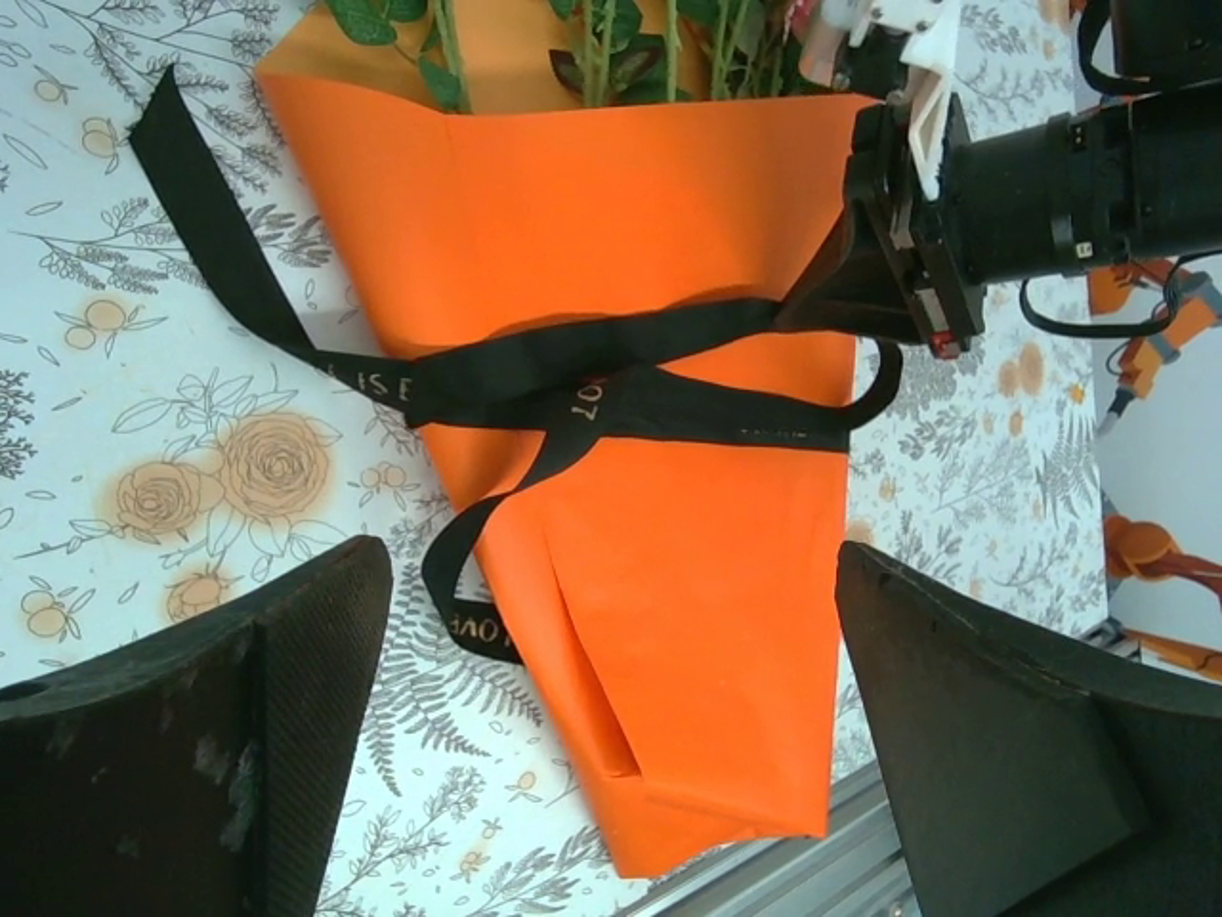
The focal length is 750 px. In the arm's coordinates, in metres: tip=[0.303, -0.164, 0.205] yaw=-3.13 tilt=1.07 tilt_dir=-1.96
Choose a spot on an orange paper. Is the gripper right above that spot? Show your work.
Orange paper: pixel (659, 577)
Where the gripper would land: (341, 533)
Gap right in the picture ~ 0.137 m
Gap up in the picture ~ -0.022 m
Picture right, in the arm's axes = (cos(yaw), sin(yaw)) = (cos(-3.13), sin(-3.13)) = (-1.000, -0.012)
Picture up, in the arm's axes = (-sin(yaw), cos(yaw)) = (0.012, -1.000)
Move = gap right * picture right + gap up * picture up = 0.137 * (-1.000, -0.012) + (-0.022) * (0.012, -1.000) = (-0.137, 0.020) m
Target = tip + move = (0.303, -0.164) + (-0.137, 0.020) = (0.166, -0.144) m
Length of the move = sqrt((-0.137)**2 + 0.020**2) = 0.138 m
Lined up (within 0.02 m)? 0.138 >= 0.02, so no
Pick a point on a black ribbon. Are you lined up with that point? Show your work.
Black ribbon: pixel (583, 381)
Where the gripper would land: (341, 533)
Gap right in the picture ~ 0.090 m
Gap up in the picture ~ 0.066 m
Picture right, in the arm's axes = (cos(yaw), sin(yaw)) = (cos(-3.13), sin(-3.13)) = (-1.000, -0.012)
Picture up, in the arm's axes = (-sin(yaw), cos(yaw)) = (0.012, -1.000)
Move = gap right * picture right + gap up * picture up = 0.090 * (-1.000, -0.012) + 0.066 * (0.012, -1.000) = (-0.089, -0.067) m
Target = tip + move = (0.303, -0.164) + (-0.089, -0.067) = (0.214, -0.231) m
Length of the move = sqrt((-0.089)**2 + (-0.067)**2) = 0.111 m
Lined up (within 0.02 m)? 0.111 >= 0.02, so no
